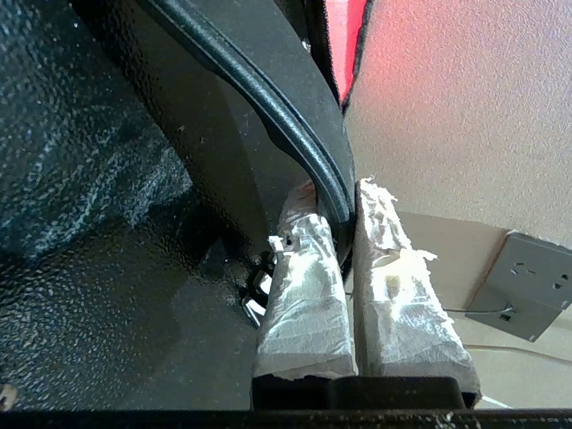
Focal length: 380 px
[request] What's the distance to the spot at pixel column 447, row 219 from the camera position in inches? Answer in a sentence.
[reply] Along the camera's viewing axis, the spot at pixel column 447, row 219 is 17.1 inches out.
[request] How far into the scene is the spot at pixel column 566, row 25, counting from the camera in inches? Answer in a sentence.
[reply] The distance between the lens and the spot at pixel column 566, row 25 is 10.3 inches.
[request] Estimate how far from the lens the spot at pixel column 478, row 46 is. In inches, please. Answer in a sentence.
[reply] The camera sees the spot at pixel column 478, row 46 at a depth of 11.8 inches.
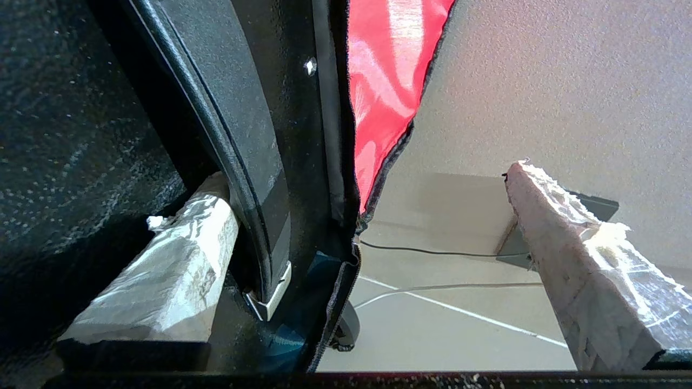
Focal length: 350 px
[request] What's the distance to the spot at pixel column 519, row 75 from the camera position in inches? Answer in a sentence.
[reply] Along the camera's viewing axis, the spot at pixel column 519, row 75 is 13.9 inches out.
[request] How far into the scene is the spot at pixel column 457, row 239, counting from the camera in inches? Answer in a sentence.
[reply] The distance between the lens and the spot at pixel column 457, row 239 is 21.7 inches.
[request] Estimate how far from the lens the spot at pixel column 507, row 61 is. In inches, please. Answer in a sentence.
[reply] The camera sees the spot at pixel column 507, row 61 at a depth of 13.7 inches.
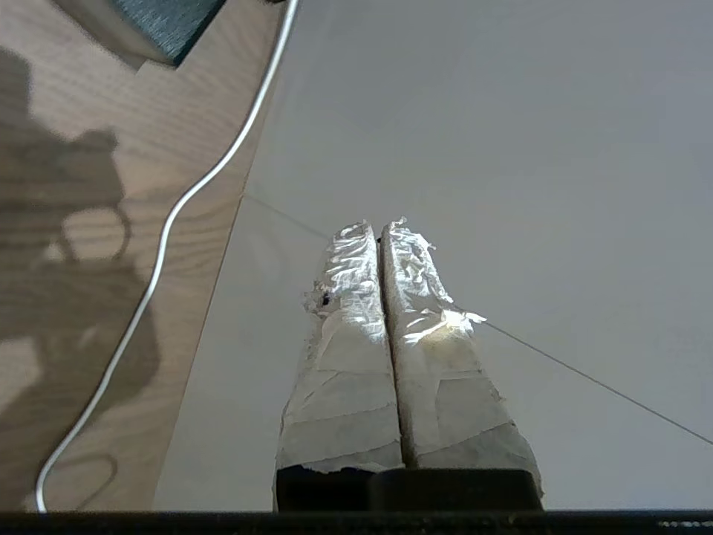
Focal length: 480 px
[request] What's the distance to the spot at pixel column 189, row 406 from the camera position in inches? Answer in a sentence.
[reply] Along the camera's viewing axis, the spot at pixel column 189, row 406 is 26.2 inches out.
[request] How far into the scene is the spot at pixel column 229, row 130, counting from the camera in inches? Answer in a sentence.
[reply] The distance between the lens and the spot at pixel column 229, row 130 is 21.4 inches.
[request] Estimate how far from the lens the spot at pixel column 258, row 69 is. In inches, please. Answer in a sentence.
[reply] The camera sees the spot at pixel column 258, row 69 at a depth of 21.3 inches.
